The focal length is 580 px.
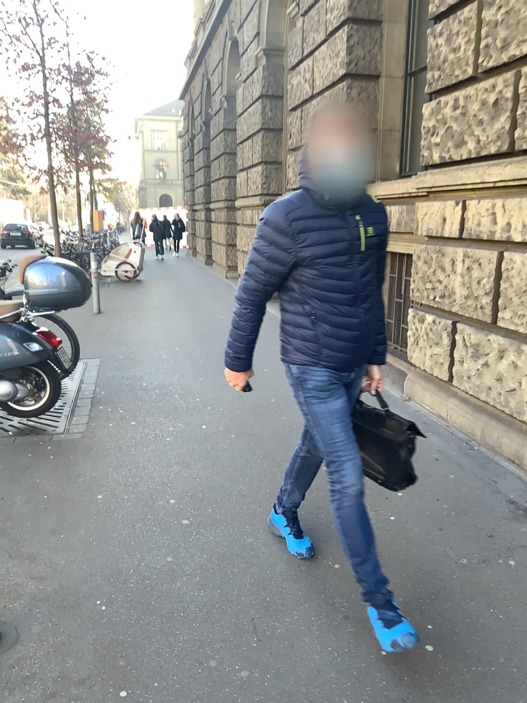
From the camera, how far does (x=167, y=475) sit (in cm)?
330

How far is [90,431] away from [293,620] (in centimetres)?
229

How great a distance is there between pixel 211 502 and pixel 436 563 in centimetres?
113

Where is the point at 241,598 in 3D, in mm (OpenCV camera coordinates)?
(-80, 981, 2242)

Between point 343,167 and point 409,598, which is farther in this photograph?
point 409,598

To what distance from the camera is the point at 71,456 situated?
3.57 metres

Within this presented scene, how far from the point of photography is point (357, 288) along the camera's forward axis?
2.14 m

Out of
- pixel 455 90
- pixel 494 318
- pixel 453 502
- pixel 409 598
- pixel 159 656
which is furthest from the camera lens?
pixel 455 90

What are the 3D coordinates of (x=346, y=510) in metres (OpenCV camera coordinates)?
(0.30, 0.61, 2.11)

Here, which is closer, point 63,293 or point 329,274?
point 329,274

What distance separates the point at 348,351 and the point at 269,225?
1.82ft

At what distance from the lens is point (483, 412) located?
12.4 feet

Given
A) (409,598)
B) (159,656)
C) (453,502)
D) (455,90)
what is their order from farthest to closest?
(455,90) → (453,502) → (409,598) → (159,656)

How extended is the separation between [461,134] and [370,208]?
2.03m

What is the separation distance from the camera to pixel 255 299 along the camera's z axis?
6.98ft

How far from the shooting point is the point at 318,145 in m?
1.91

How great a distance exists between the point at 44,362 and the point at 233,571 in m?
2.36

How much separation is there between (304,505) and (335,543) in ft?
1.29

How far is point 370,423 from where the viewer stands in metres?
2.41

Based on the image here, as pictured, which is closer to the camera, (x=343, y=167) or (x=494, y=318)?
(x=343, y=167)

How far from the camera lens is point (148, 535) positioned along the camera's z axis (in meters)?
2.68

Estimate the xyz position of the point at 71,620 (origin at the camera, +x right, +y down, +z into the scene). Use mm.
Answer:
(-693, 1004, 2113)

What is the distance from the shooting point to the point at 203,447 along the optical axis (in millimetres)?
3693
